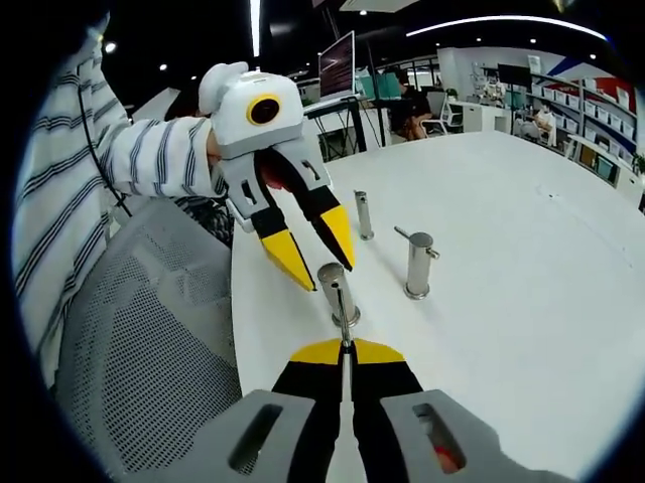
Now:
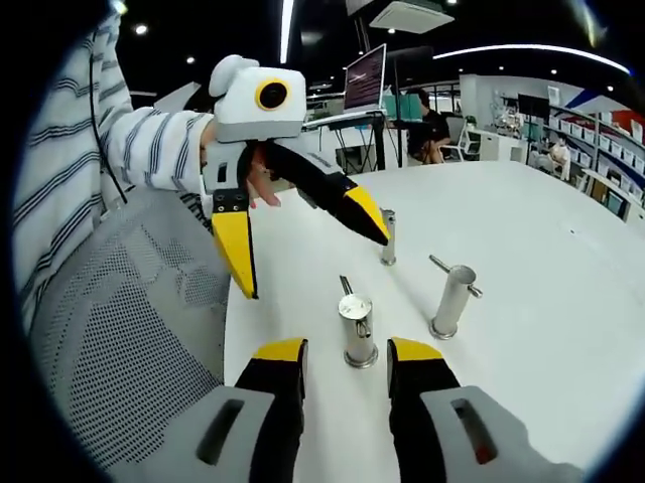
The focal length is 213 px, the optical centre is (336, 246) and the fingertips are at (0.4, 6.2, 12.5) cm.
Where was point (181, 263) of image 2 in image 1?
[184, 262]
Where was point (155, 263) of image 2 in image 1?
[162, 266]
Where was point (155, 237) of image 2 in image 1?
[160, 243]
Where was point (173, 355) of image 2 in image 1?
[187, 347]
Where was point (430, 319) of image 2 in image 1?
[405, 282]
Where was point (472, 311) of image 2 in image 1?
[440, 272]
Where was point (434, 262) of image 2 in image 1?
[399, 232]
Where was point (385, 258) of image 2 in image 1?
[364, 234]
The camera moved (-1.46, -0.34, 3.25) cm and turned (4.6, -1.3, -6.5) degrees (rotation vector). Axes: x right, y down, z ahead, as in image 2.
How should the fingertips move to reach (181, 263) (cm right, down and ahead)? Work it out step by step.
Same point in image 1: (184, 262)
Lens distortion: too large to triangulate
Depth by eye ≈ 21.3 cm
Right of the camera ≈ -19.2 cm
Down from the camera ≈ 2.1 cm
From the fingertips = (right, down, depth) - fingertips = (-19.2, 2.1, 21.3) - (0.4, 6.2, 12.5) = (-19.6, -4.1, 8.8) cm
Between the fingers? no
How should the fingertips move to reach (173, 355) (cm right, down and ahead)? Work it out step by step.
Same point in image 1: (187, 347)
Lens distortion: too large to triangulate
Depth by eye ≈ 14.1 cm
Right of the camera ≈ -15.9 cm
Down from the camera ≈ 10.7 cm
From the fingertips = (right, down, depth) - fingertips = (-15.9, 10.7, 14.1) - (0.4, 6.2, 12.5) = (-16.3, 4.5, 1.6) cm
Between the fingers? no
